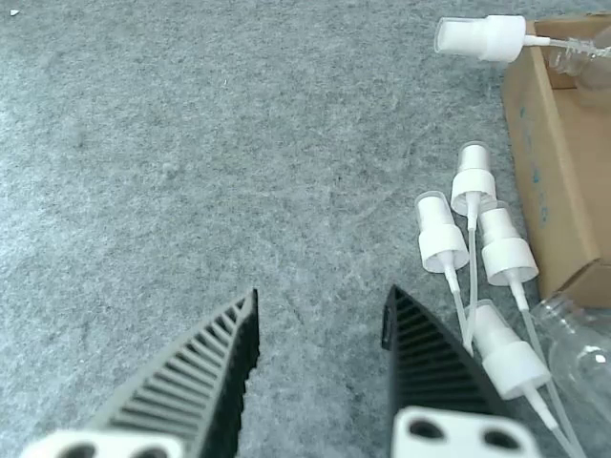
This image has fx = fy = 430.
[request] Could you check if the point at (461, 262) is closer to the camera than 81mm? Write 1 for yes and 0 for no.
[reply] 0
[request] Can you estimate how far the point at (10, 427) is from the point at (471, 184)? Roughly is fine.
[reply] Roughly 250mm in a straight line.
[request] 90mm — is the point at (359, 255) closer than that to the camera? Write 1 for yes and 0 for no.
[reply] 0
